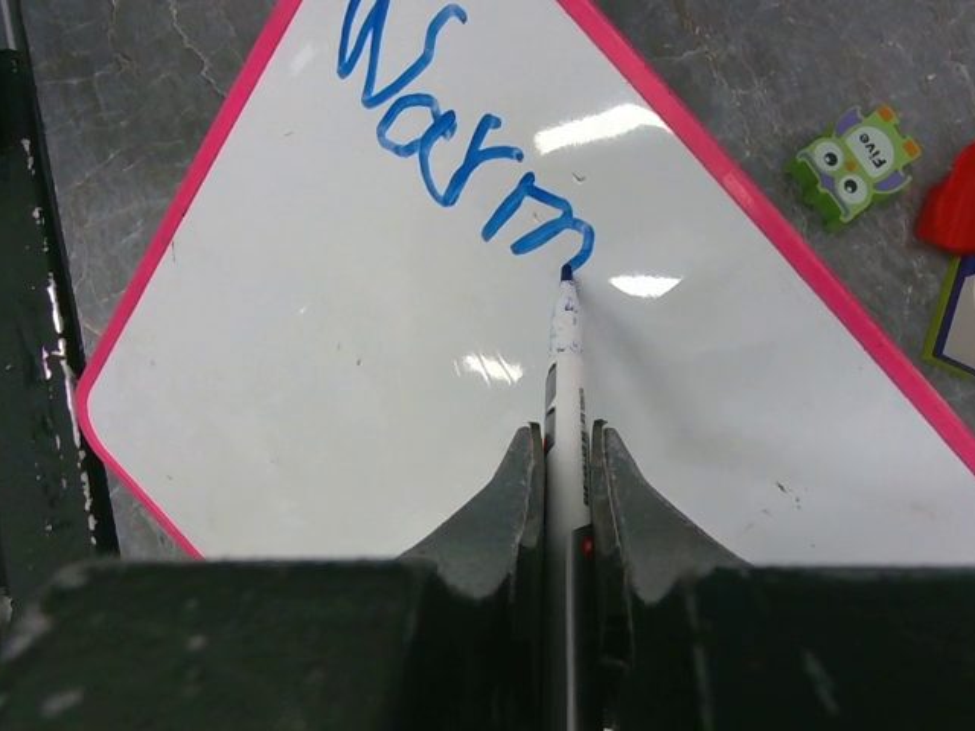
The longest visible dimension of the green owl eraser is 6.8 centimetres.
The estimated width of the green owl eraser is 4.6 centimetres.
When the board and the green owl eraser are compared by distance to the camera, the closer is the board.
